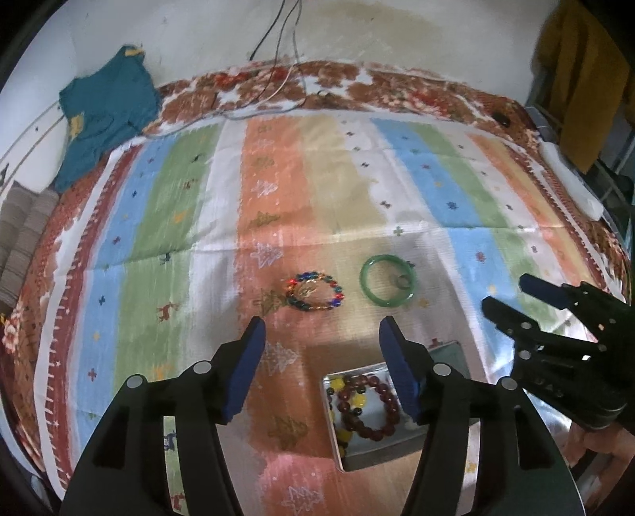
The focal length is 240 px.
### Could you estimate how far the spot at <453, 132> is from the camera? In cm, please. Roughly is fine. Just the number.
58

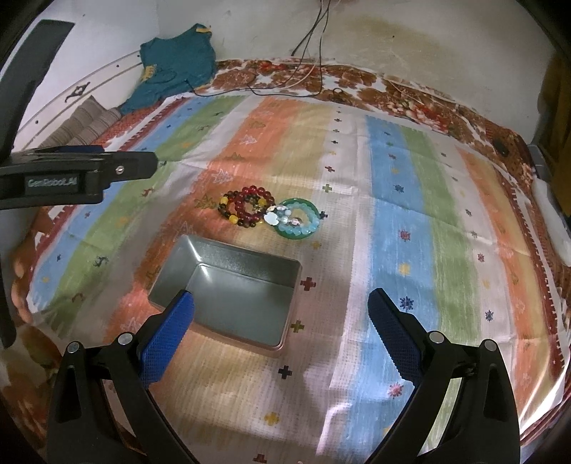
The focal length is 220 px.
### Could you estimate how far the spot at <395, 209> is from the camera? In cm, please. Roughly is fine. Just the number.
34

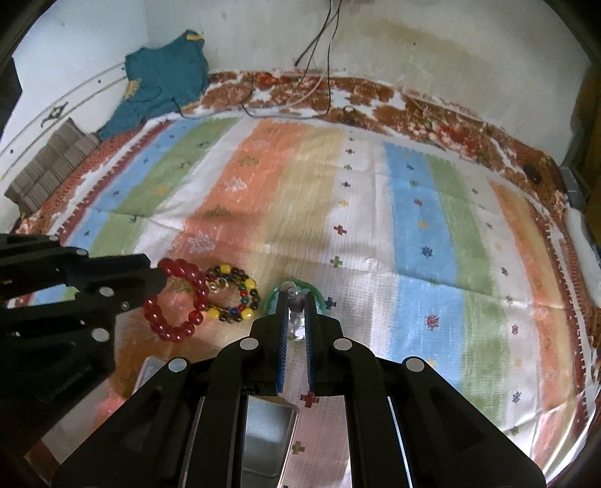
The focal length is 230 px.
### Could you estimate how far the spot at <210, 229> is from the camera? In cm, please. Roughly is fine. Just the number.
32

